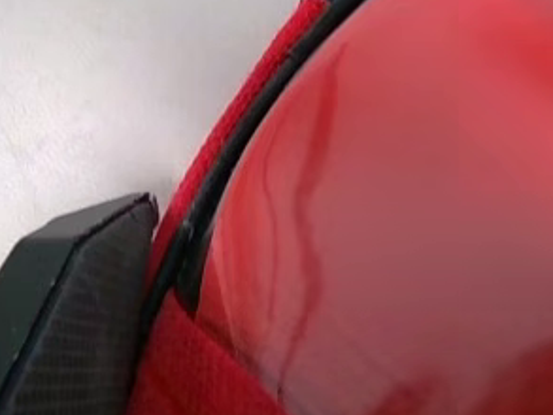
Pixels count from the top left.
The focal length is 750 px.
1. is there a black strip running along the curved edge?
Yes, a black strip follows the curved edge.
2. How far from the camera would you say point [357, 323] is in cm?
9.3 cm
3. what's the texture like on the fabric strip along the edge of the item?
It has a woven, slightly fuzzy cloth texture.
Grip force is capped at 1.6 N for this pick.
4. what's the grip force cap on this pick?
1.6 N
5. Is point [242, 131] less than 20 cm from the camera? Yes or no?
Yes
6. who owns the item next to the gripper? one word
Unknown
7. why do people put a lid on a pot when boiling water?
It keeps heat in so the water boils faster.
